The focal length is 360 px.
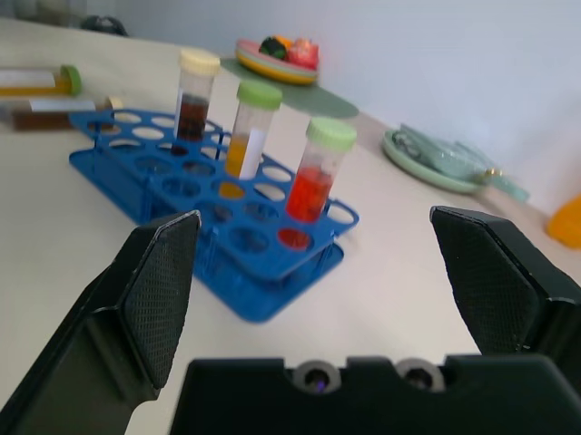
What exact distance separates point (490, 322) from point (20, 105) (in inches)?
16.03

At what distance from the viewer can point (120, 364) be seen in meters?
0.07

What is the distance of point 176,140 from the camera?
0.32m

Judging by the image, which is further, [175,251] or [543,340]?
[175,251]

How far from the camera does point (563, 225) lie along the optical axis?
51.8cm

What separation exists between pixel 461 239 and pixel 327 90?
827 mm

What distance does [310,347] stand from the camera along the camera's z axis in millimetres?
238

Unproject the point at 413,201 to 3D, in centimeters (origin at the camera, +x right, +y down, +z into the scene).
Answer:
(17.1, -2.1, 48.4)

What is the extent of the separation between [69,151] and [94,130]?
0.189ft

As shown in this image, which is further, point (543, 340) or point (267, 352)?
point (267, 352)

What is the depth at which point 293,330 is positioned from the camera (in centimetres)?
24.6

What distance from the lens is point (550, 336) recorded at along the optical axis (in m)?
0.06

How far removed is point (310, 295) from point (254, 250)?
0.07 m

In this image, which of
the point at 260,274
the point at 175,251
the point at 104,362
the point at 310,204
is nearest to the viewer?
the point at 104,362

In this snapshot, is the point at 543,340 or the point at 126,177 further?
the point at 126,177

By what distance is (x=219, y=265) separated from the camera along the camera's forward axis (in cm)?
24.9

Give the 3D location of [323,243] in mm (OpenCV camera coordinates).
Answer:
(26, 19, 254)

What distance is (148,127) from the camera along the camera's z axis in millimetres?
331

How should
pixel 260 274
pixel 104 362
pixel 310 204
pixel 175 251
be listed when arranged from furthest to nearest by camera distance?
pixel 310 204
pixel 260 274
pixel 175 251
pixel 104 362

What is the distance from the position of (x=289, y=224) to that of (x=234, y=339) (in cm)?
8.8

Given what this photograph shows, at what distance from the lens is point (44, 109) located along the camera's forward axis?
0.33 metres

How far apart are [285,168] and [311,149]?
0.358 ft

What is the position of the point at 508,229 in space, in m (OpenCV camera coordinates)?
(0.048, 0.003, 0.077)
